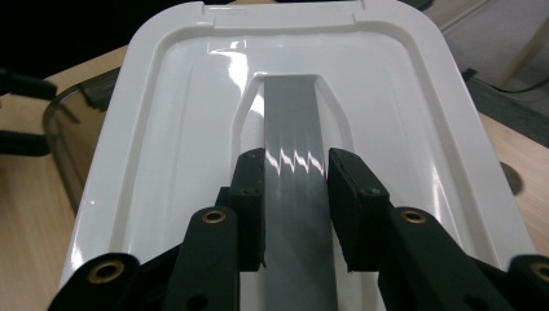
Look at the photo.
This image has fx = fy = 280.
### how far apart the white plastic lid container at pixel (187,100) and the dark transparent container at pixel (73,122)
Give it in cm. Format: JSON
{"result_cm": 14.5}

